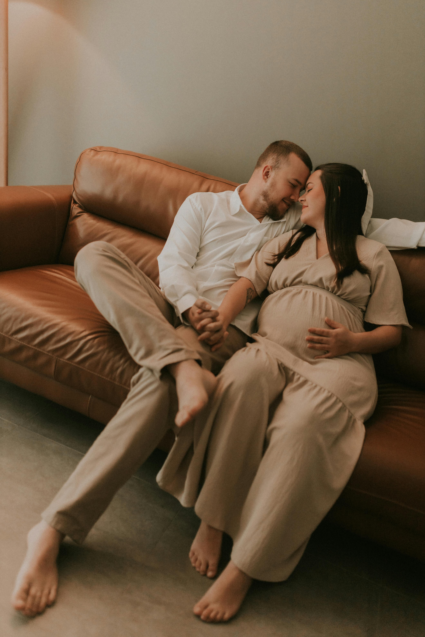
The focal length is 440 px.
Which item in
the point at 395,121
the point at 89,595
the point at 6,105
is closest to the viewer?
the point at 89,595

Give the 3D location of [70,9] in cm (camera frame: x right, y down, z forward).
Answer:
(-72, -157, 223)

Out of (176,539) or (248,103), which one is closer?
(176,539)

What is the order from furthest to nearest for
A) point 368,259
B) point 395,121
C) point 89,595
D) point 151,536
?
point 395,121 → point 368,259 → point 151,536 → point 89,595

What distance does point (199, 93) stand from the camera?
2.04m

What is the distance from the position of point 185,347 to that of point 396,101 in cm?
138

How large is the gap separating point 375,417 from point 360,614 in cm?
50

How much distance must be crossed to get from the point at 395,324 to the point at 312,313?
29 cm

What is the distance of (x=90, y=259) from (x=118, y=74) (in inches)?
55.6

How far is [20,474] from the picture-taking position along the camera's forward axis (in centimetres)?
128

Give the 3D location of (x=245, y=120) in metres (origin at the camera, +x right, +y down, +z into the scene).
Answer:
(0.15, -0.90, 1.98)

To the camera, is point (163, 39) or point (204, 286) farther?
point (163, 39)

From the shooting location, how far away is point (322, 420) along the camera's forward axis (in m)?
1.08

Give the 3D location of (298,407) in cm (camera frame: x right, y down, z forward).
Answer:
(21, 22, 109)

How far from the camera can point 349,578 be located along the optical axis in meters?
1.19

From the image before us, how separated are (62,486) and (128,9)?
2127 millimetres

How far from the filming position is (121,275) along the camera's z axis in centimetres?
124

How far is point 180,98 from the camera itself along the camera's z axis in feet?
6.84

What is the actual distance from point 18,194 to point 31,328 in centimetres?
69

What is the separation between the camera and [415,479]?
3.43 ft

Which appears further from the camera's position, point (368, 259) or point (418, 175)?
point (418, 175)

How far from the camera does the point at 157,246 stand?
1836 millimetres

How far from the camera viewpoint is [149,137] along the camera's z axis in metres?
2.19
